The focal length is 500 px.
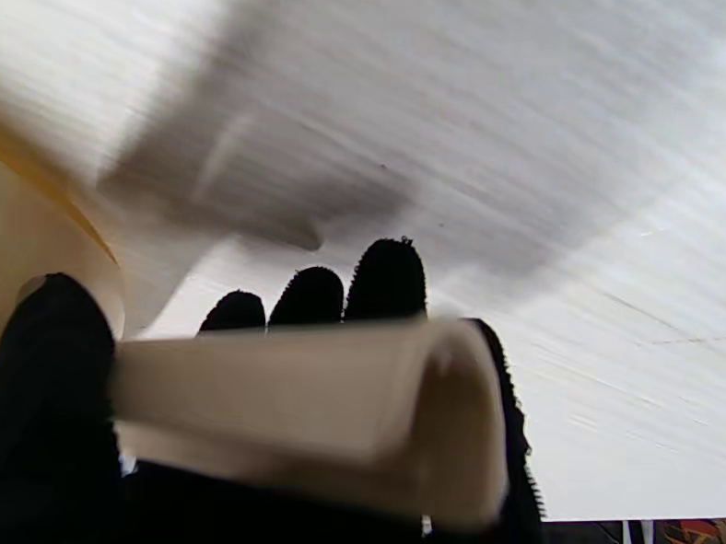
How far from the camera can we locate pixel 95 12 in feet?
0.283

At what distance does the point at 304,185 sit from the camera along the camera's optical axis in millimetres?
120

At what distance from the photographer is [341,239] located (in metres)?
0.136

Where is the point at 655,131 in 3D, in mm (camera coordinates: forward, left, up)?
(100, -52, 25)

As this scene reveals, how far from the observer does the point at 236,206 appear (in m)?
0.129

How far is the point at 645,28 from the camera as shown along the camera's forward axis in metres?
0.085

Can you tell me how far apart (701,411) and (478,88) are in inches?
6.82

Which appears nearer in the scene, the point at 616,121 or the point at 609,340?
the point at 616,121

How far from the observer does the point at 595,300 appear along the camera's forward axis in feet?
0.492

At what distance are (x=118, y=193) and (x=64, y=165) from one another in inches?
0.59

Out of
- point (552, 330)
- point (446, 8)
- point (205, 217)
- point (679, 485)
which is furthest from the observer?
point (679, 485)

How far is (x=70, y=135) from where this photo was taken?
11.2 cm

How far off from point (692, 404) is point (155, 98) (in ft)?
0.685

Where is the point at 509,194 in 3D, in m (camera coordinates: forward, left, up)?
(0.117, -0.031, 0.017)

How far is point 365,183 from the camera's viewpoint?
11.7 centimetres

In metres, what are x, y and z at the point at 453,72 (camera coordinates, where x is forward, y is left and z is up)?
(0.093, -0.015, 0.035)

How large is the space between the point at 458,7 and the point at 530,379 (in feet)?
0.491

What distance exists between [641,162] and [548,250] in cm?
3.2

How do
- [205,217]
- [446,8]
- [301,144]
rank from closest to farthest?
[446,8] < [301,144] < [205,217]

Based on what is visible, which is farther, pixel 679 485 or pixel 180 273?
pixel 679 485

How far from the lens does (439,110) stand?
0.100 m

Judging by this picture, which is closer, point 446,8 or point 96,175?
point 446,8

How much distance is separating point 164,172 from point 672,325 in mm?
146
